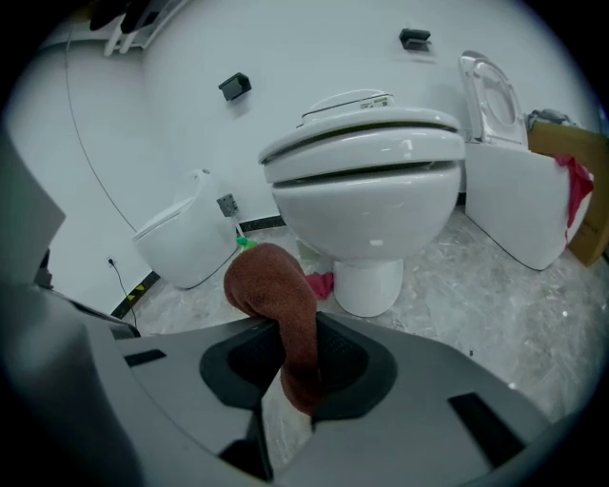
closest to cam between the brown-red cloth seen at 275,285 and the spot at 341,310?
The brown-red cloth seen at 275,285.
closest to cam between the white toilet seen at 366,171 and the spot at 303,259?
The white toilet seen at 366,171.
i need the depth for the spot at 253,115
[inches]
28.8 inches.
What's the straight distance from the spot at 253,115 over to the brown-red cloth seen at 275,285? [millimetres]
1120 millimetres.
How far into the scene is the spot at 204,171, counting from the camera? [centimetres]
76.1 centimetres.
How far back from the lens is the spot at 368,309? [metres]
0.357 metres.
